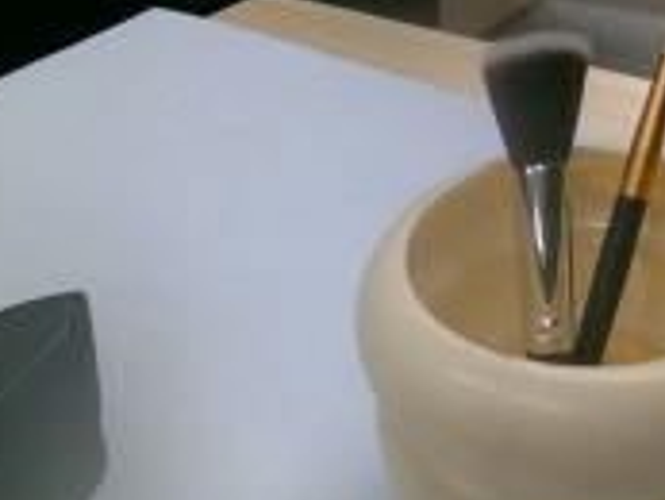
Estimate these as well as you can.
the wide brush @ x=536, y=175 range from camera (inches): 7.7
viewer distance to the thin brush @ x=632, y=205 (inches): 7.6
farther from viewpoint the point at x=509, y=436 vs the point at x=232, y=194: point at x=232, y=194
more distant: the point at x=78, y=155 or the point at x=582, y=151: point at x=78, y=155
